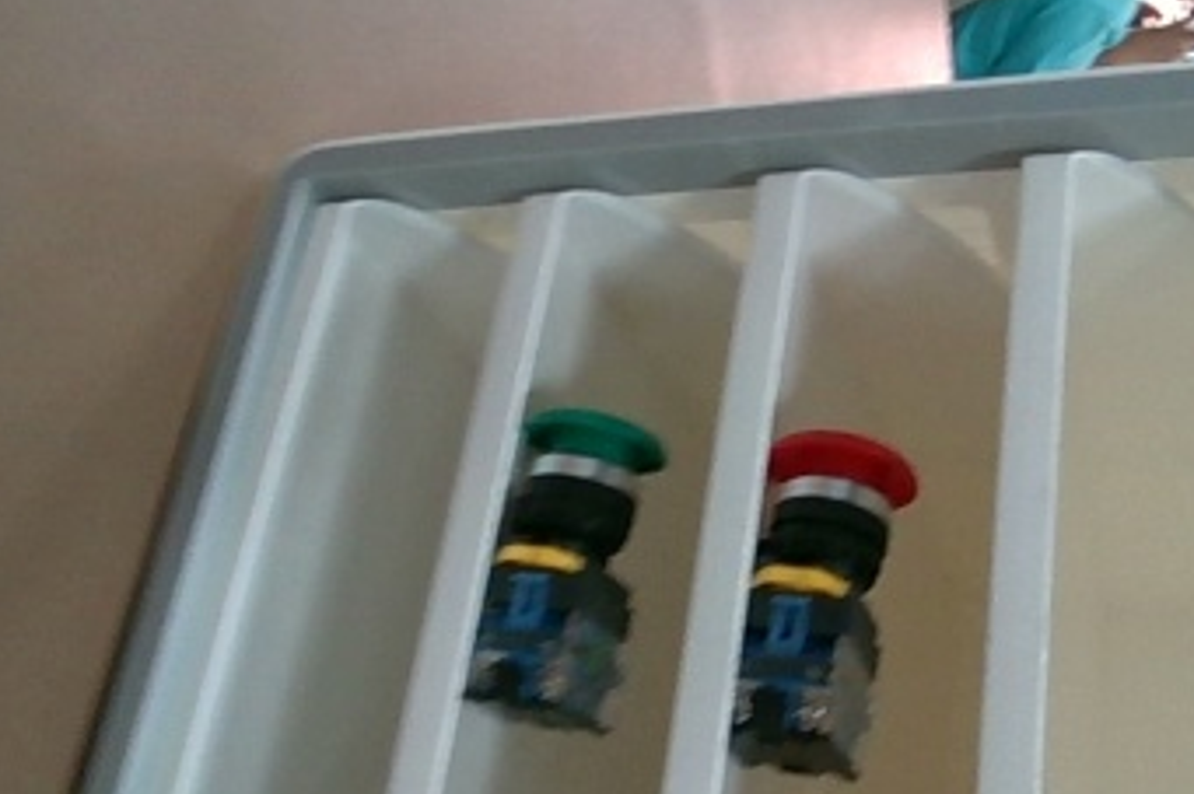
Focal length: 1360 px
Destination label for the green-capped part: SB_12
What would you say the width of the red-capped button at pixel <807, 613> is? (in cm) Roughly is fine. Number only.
3
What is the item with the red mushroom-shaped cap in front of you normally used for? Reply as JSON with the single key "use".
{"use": "pressing by hand to operate or stop a machine"}
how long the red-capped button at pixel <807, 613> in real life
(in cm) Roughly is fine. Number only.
8
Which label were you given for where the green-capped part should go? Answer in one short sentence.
The green-capped part should go to SB_12.
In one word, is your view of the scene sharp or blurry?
Blurry
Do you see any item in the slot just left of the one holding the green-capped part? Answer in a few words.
No, it looks empty.
